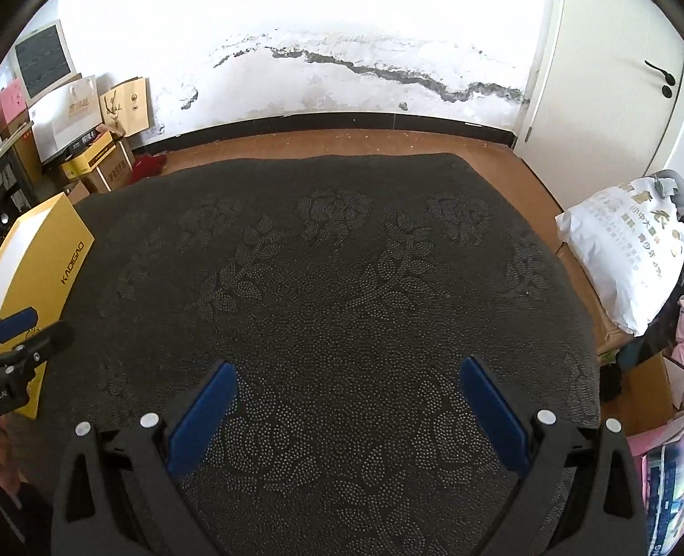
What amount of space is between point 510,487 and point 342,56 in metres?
1.58

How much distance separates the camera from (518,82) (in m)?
1.05

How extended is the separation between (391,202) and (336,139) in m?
1.18

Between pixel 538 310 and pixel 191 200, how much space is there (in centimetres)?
46.4

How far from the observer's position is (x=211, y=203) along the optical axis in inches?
13.27

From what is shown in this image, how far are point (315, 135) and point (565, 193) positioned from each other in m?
1.36

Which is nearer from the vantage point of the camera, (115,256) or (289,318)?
(289,318)

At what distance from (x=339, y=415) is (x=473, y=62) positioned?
1.68 m

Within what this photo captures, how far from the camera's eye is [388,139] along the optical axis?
4.360 ft

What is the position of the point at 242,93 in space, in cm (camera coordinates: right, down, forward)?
(-54.4, -99.9, 117.2)

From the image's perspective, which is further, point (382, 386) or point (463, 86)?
point (463, 86)

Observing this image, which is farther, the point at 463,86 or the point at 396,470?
the point at 463,86

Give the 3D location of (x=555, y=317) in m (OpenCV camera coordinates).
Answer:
(0.233, 0.042, 0.231)

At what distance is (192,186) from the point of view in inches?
14.44

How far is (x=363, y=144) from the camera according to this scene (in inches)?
50.68

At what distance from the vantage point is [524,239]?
0.977 feet

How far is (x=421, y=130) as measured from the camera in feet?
4.57

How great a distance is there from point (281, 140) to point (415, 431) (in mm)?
1491

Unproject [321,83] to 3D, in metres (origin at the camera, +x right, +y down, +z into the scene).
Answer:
(-0.114, -1.018, 1.176)

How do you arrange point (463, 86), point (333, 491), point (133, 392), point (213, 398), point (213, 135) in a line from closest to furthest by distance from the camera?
point (213, 398) → point (333, 491) → point (133, 392) → point (463, 86) → point (213, 135)

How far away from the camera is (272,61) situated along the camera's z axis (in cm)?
104.8

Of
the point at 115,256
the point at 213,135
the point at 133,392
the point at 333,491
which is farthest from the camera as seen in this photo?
the point at 213,135

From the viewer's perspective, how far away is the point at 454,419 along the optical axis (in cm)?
18.3
